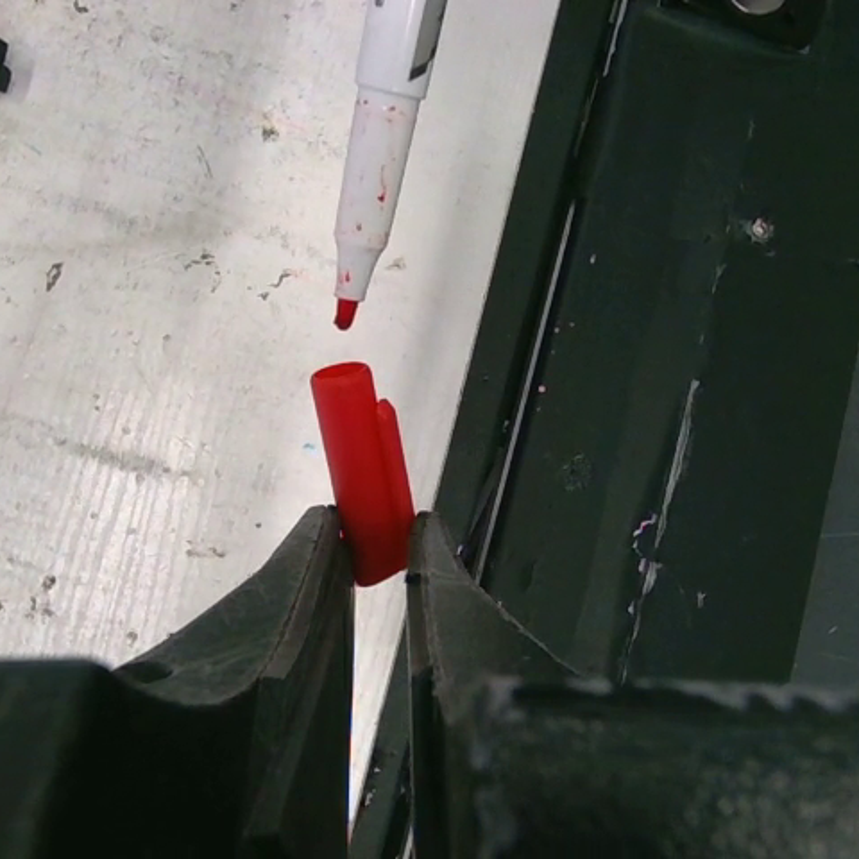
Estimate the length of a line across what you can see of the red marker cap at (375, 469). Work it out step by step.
Actual span ~ 1.3 cm
Edge pixels: (332, 479), (406, 463)
Span in the image = sqrt((406 - 332)**2 + (479 - 463)**2) = 76 px
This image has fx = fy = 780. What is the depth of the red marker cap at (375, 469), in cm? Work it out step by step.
Distance from the camera = focal length * actual span / span in the image = 780 * 1.3 / 76 = 13.3 cm
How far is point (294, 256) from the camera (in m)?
0.293
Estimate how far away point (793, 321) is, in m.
0.324
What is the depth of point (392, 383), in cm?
29.6
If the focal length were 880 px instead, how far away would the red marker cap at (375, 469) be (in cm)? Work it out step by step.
Distance from the camera = focal length * actual span / span in the image = 880 * 1.3 / 76 = 15.1 cm
